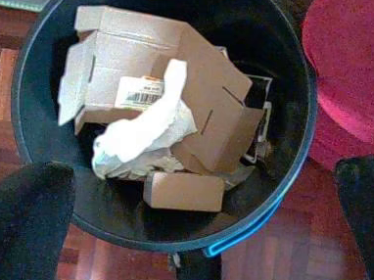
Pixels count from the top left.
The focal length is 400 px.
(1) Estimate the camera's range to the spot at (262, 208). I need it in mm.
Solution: 337
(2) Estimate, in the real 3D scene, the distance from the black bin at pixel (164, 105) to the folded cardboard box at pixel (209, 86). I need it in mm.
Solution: 53
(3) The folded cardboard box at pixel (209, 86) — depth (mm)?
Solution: 433
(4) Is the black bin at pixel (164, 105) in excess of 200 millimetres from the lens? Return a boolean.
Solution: True
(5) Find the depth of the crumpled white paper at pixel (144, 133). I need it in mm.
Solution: 425
